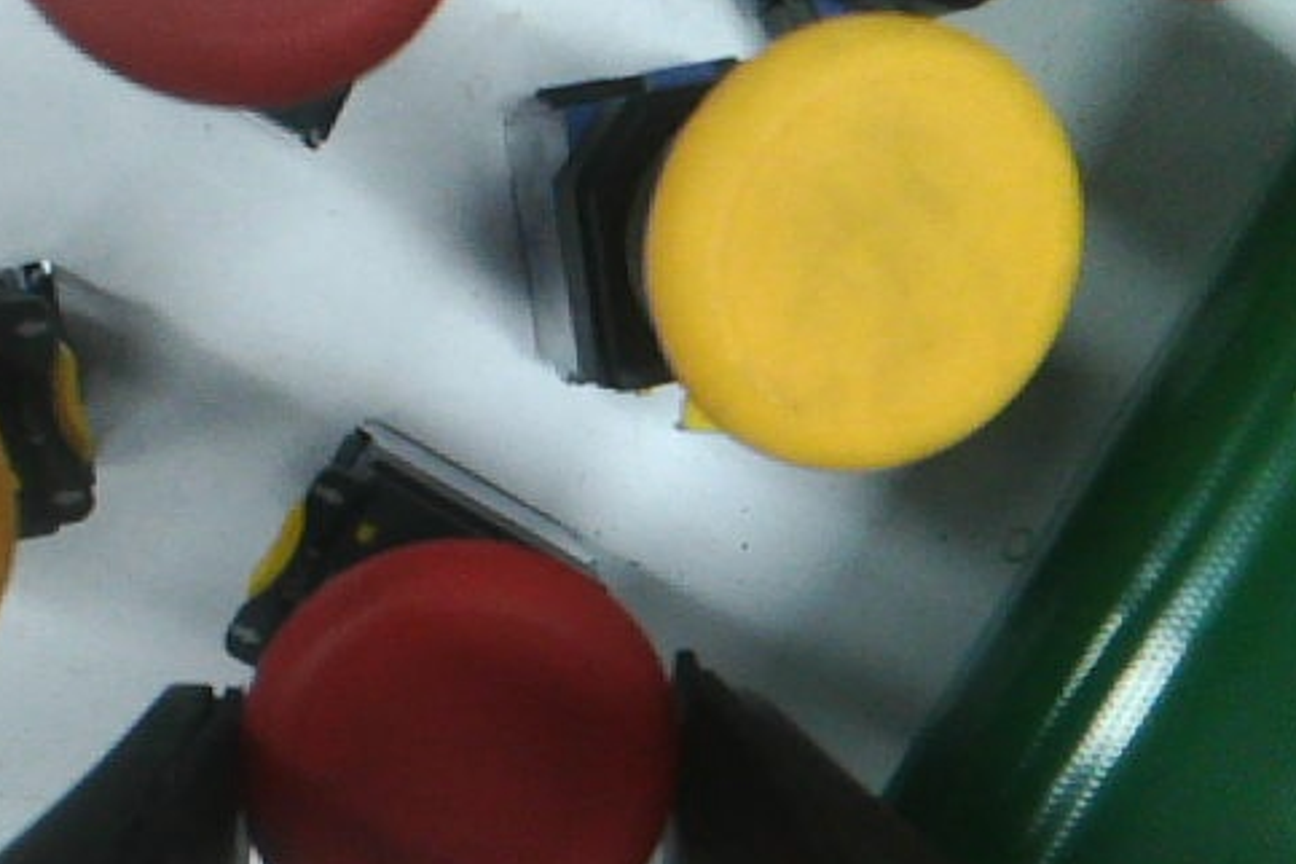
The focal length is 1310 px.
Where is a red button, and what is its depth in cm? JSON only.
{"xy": [462, 744], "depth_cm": 11.6}
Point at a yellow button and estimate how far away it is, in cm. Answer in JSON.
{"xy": [862, 234], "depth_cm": 11.0}
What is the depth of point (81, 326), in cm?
17.4
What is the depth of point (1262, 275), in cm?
13.1
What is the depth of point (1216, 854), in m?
0.17
